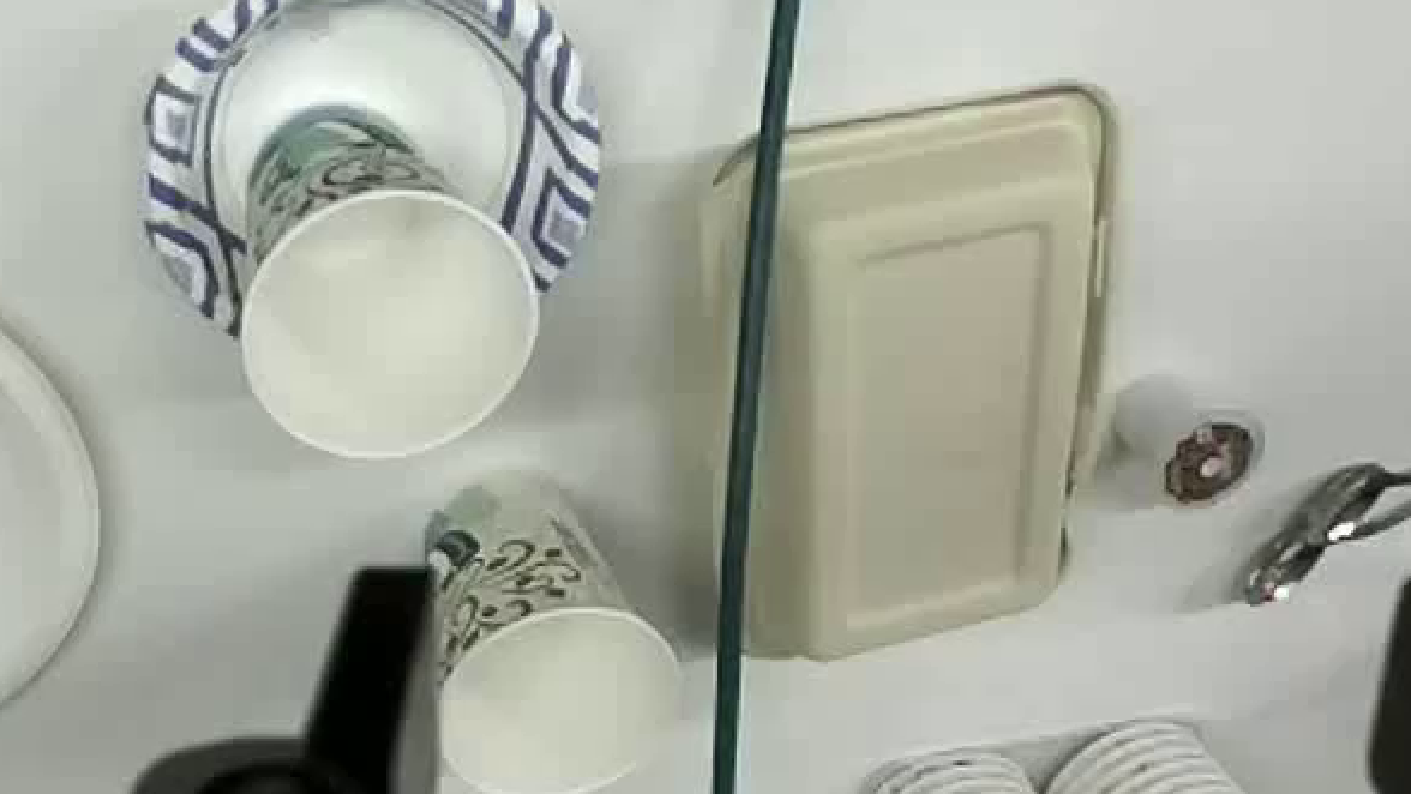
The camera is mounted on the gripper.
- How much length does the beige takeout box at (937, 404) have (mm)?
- 204 mm
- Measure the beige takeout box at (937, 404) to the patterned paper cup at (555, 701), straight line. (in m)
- 0.174 m
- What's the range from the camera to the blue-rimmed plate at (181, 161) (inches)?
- 22.2 in
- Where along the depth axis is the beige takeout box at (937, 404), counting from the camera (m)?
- 0.635 m
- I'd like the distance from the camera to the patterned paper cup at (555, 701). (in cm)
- 62.2 cm
